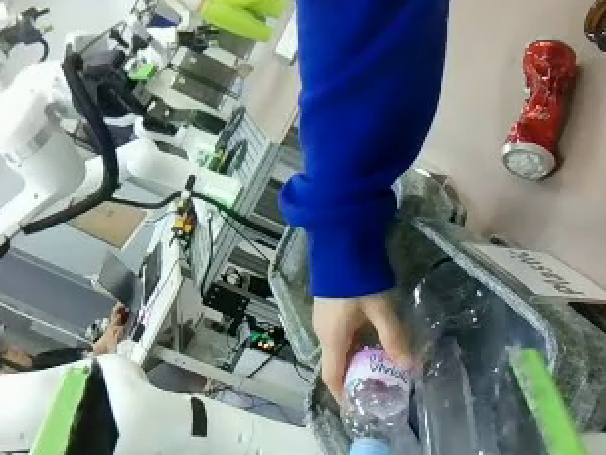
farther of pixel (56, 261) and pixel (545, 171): Pixel (56, 261).
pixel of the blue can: No blue can visible.
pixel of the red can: (541, 106)
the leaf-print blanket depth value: Not in view.
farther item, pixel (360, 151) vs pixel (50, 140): Pixel (50, 140).
